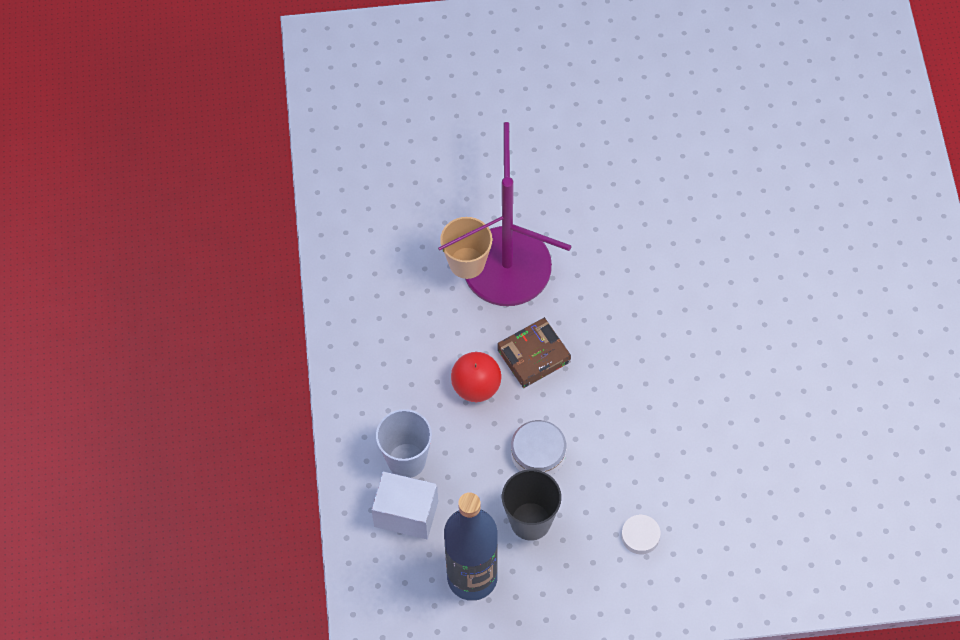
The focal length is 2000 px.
From the camera, how far is the cup near (x=468, y=248) (feet)?
About 10.3 ft

Point (x=302, y=427): less than 20 ft from camera? (yes/no)
Yes

Okay, how far behind point (x=383, y=88) does point (x=125, y=311) sit (feet)?
About 2.9 ft

Depth of the box near (x=405, y=505) from the viewer (feet)?
About 9.8 ft

Find the distance between point (x=674, y=48) and the camera. Give it in feet.
About 11.2 ft

point (x=517, y=255) vs point (x=223, y=489), which is further away
Point (x=223, y=489)

Estimate the camera's range to point (x=658, y=533). Give it in feet.
About 9.9 ft

Calculate the distance from the cup near (x=468, y=248) to the box near (x=405, y=505). Give it in feet.
About 1.4 ft

